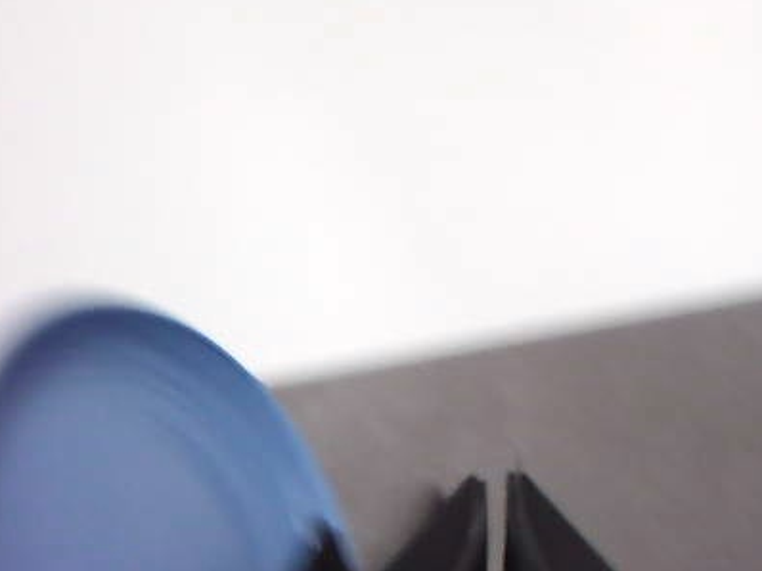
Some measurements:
From the hand's current position, the blue plate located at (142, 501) is to the left.
Along the tool axis, the blue plate sits beyond the tool tip by 18.8 centimetres.
